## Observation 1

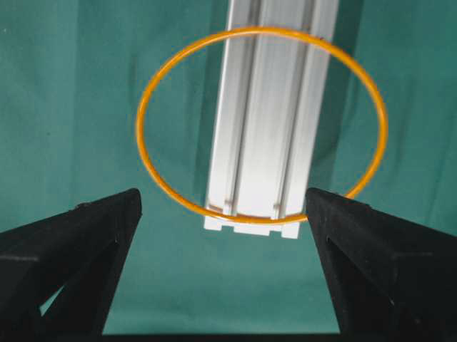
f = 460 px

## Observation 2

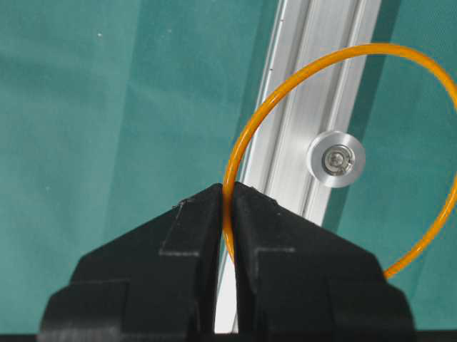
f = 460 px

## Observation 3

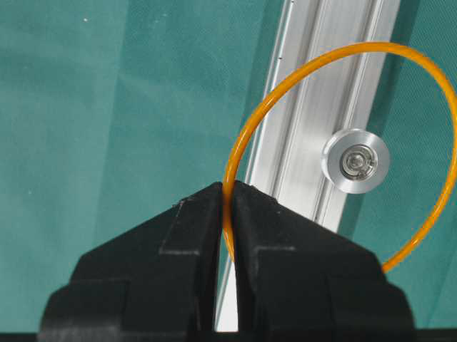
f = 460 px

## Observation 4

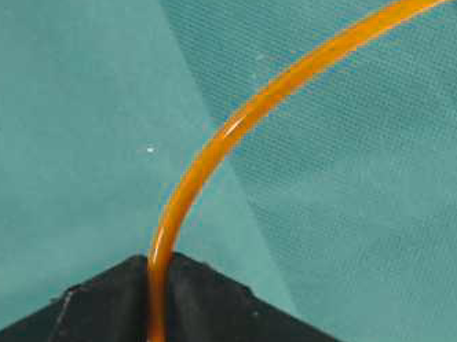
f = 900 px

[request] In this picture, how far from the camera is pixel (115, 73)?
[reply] Somewhere near 288 millimetres.
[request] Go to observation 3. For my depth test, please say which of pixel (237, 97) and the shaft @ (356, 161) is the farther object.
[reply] The more distant is pixel (237, 97).
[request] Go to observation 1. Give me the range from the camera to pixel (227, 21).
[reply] It's 262 millimetres away.
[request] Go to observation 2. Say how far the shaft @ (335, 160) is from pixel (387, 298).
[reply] Roughly 206 millimetres in a straight line.
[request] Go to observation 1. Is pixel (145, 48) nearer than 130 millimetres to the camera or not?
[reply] No
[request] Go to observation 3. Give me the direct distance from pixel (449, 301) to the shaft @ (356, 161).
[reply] It comes to 173 millimetres.
